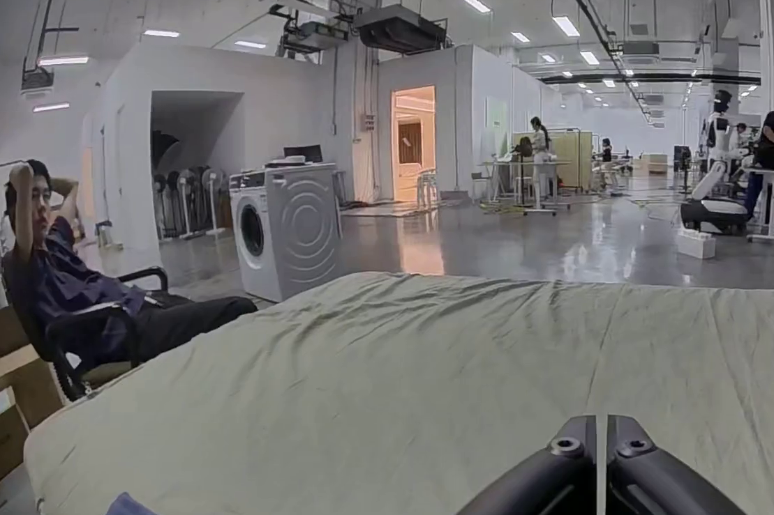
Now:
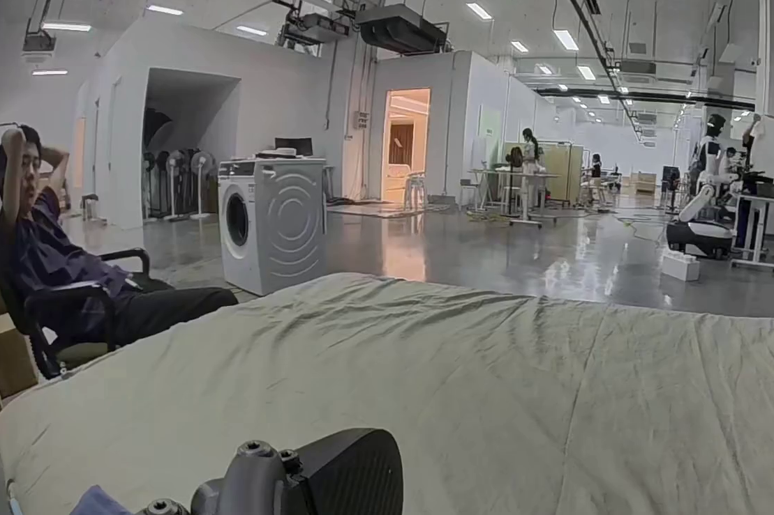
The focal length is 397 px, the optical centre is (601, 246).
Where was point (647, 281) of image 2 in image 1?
[664, 261]
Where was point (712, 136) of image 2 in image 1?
[720, 112]
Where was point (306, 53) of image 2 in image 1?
[307, 61]
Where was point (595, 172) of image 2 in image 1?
[606, 156]
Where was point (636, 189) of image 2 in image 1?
[648, 171]
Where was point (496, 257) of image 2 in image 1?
[513, 247]
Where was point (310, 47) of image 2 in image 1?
[310, 55]
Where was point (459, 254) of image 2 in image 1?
[476, 247]
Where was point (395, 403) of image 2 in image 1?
[414, 393]
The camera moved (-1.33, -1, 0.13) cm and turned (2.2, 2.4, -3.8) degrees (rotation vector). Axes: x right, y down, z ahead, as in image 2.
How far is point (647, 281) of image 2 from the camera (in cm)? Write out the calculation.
Same point in image 1: (664, 261)
Lens distortion: small
With the camera's turn undone = (664, 261) rotated by (-2.2, -2.4, 3.8) degrees = (646, 280)
Parallax in x = 646 - 647 = -1 px, too small to triangulate
Depth ≈ 319.8 cm
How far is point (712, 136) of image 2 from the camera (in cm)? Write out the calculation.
Same point in image 1: (720, 112)
Lens distortion: too large to triangulate
Depth ≈ 419.3 cm
